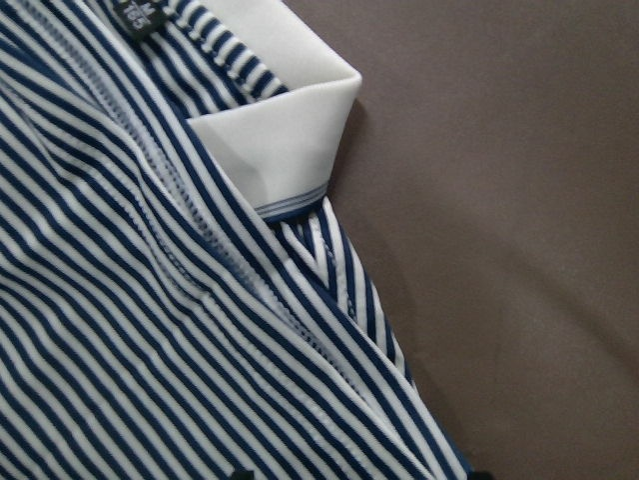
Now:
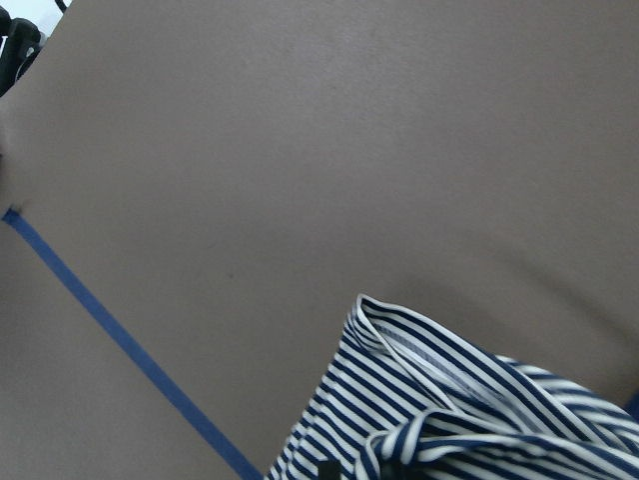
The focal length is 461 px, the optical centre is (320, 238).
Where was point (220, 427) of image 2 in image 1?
out of view
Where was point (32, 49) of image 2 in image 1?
out of view
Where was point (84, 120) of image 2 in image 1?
out of view
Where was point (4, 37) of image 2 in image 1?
out of view
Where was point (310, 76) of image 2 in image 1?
out of view
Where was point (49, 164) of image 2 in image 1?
out of view
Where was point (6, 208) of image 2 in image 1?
out of view
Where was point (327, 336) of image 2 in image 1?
out of view
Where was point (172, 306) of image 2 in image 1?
out of view
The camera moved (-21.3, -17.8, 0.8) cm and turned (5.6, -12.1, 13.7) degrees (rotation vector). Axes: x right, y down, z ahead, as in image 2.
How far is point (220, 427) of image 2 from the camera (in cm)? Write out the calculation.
In image 1: out of view, so can't triangulate
Depth ~ 24.8 cm
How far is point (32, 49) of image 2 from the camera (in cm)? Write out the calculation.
In image 1: out of view, so can't triangulate
Depth ~ 41.9 cm
